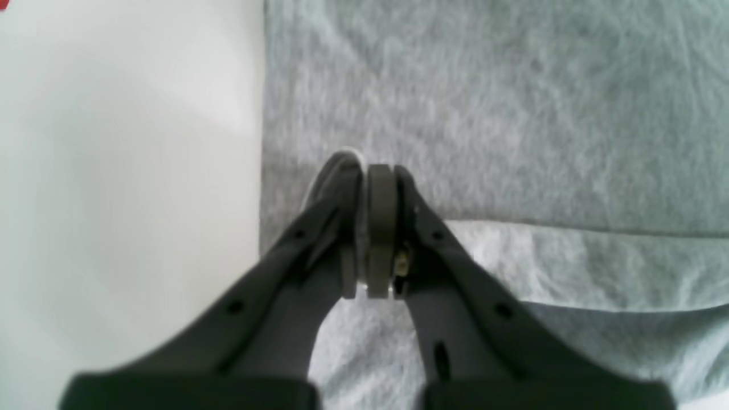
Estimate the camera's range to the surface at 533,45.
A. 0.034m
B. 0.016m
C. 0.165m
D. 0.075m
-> C
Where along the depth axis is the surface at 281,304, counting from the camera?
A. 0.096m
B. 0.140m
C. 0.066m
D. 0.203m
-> C
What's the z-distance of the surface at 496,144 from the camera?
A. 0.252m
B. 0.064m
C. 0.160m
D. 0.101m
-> C
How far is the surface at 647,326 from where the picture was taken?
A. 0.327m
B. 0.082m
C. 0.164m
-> C
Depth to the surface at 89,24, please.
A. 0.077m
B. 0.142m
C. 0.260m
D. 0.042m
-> B
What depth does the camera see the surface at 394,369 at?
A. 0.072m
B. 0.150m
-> B
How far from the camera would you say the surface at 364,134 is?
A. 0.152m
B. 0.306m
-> A
